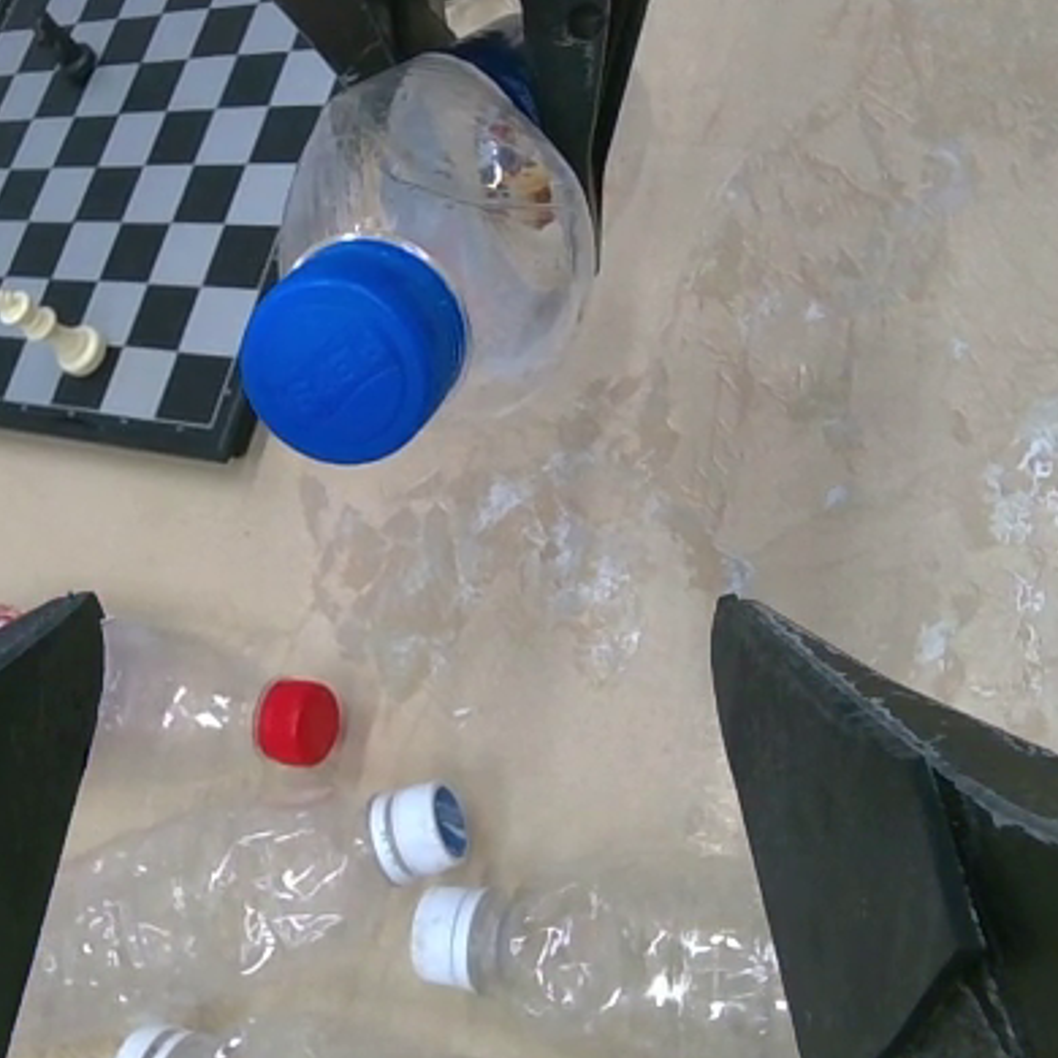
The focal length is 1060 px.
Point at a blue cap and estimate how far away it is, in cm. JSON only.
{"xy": [356, 340], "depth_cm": 15.8}
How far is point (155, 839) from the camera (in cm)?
38.3
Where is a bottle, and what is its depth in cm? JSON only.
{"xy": [212, 902], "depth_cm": 36.3}
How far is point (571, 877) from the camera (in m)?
0.368
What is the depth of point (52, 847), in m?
0.129
